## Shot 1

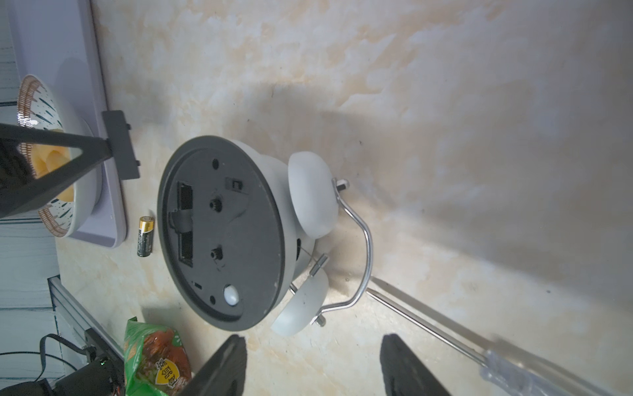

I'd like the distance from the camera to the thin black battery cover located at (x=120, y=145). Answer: Maybe 18.9 cm.
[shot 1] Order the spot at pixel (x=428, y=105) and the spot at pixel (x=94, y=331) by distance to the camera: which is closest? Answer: Closer: the spot at pixel (x=428, y=105)
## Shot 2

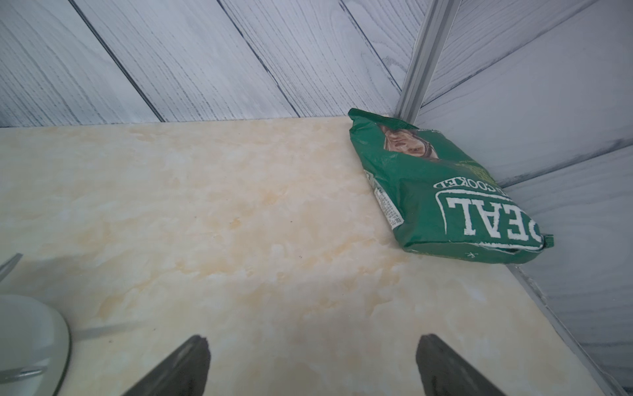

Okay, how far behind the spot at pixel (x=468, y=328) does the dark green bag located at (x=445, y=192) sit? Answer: 3.1 cm, approximately.
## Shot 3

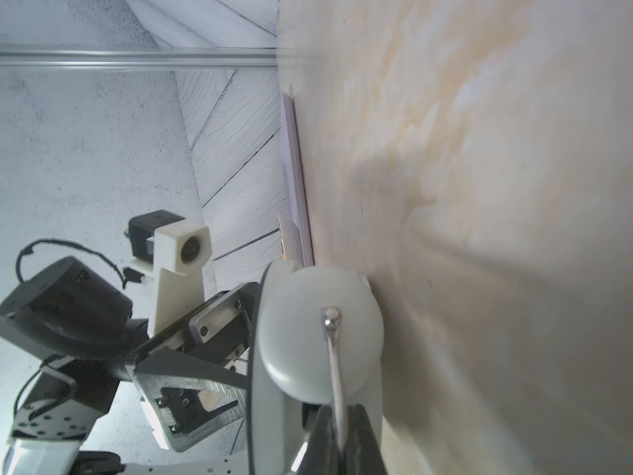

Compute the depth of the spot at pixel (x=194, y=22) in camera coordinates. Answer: The spot at pixel (x=194, y=22) sits about 52.5 cm away.
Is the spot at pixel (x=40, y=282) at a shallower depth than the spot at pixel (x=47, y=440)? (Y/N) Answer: Y
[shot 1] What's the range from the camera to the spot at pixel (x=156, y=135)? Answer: About 24.5 cm from the camera.
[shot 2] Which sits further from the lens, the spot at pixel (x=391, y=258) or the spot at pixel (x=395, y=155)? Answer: The spot at pixel (x=395, y=155) is further.
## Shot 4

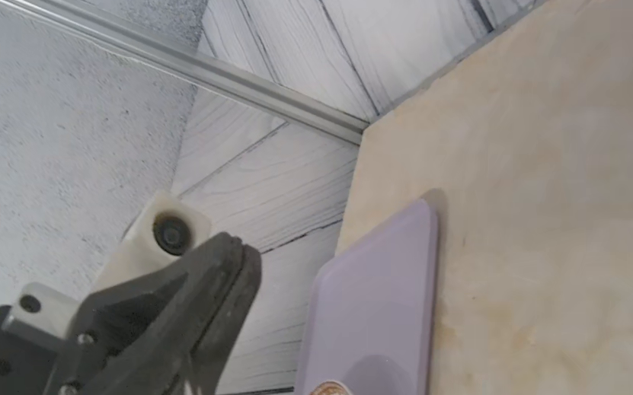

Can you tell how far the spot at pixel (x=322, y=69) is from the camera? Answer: 61.8 cm or so.
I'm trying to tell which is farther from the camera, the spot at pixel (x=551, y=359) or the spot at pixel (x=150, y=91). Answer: Looks like the spot at pixel (x=150, y=91).
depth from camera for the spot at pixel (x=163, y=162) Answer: Depth: 66.4 cm.
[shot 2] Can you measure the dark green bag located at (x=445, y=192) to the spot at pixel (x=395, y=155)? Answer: It comes to 7.2 cm.
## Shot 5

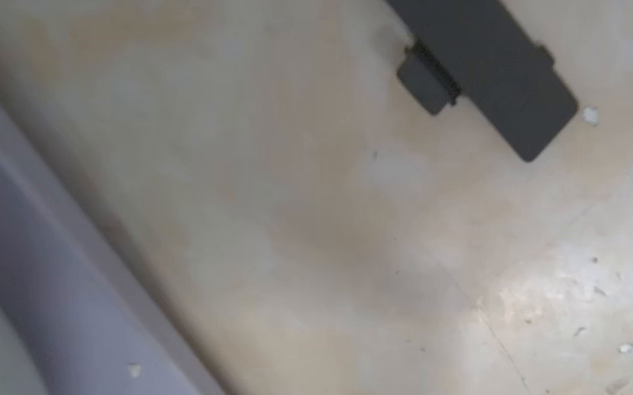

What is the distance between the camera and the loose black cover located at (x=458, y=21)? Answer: The camera is 8.6 cm from the loose black cover located at (x=458, y=21).
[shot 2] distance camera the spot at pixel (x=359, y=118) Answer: Depth: 30.8 cm.
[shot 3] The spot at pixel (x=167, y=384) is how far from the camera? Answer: The camera is 17.1 cm from the spot at pixel (x=167, y=384).
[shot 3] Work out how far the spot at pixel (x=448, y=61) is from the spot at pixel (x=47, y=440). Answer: Best guess: 42.0 cm.
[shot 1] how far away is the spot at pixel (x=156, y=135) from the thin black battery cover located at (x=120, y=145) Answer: It comes to 6.2 cm.
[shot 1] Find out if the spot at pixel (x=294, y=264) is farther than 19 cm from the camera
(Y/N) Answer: N
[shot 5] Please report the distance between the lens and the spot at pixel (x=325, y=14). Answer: Roughly 9.7 cm from the viewpoint.
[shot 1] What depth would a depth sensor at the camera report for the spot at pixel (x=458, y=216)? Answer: The spot at pixel (x=458, y=216) sits about 12.1 cm away.
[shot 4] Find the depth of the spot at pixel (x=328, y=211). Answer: About 71.1 cm from the camera.
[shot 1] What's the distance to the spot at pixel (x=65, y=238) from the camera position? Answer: Maybe 44.4 cm.
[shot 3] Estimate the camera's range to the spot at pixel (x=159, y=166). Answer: The camera is 68.8 cm from the spot at pixel (x=159, y=166).
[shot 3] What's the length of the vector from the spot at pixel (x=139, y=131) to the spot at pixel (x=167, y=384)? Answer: Just about 65.1 cm.
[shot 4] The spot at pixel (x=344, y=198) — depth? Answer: 71.6 cm or so.
